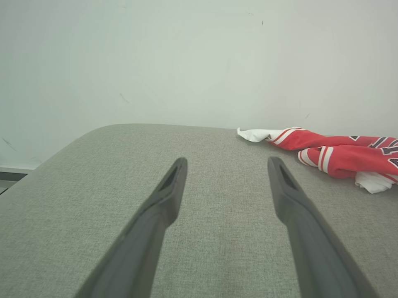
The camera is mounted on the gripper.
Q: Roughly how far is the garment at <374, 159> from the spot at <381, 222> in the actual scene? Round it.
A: Around 8 cm
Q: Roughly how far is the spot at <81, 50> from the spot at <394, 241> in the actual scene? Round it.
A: Around 79 cm
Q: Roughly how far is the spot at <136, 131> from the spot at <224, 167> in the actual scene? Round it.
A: Around 24 cm
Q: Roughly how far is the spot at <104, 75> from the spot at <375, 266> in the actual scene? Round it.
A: Around 72 cm
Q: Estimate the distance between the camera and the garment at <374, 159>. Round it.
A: Around 24 cm
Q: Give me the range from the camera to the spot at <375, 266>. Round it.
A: Around 17 cm
